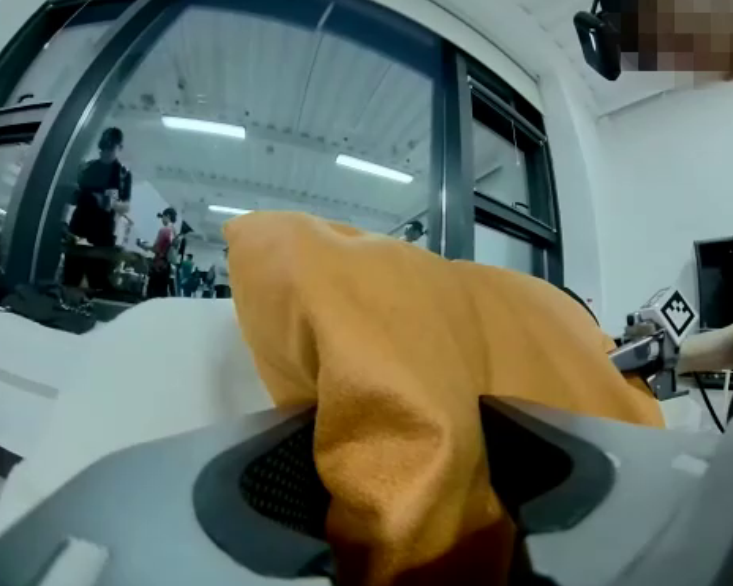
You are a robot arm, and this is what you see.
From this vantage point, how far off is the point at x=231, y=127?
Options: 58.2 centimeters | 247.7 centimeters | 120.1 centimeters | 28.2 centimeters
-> 247.7 centimeters
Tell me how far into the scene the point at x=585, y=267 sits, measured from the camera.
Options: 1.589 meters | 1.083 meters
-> 1.083 meters
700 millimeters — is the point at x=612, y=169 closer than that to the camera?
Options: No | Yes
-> No
